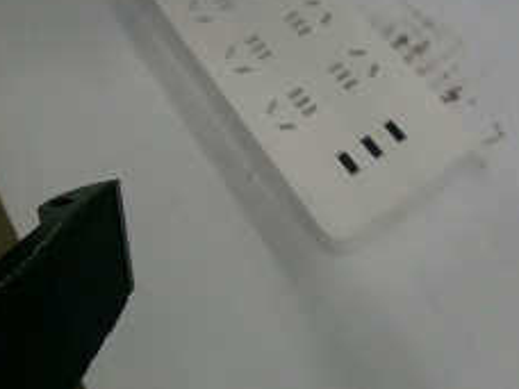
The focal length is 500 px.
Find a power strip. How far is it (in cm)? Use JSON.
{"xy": [363, 139], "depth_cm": 23.9}
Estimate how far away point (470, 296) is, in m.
0.234
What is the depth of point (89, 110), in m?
0.292
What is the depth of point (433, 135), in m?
0.236
